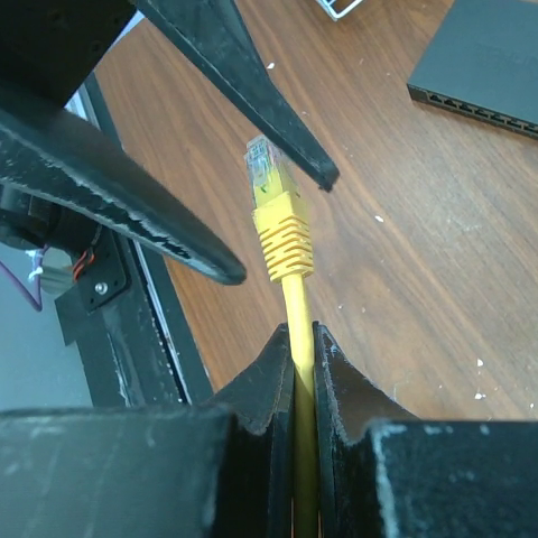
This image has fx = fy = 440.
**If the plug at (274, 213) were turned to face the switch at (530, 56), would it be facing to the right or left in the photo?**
right

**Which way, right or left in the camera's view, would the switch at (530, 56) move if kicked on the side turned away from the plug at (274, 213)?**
left

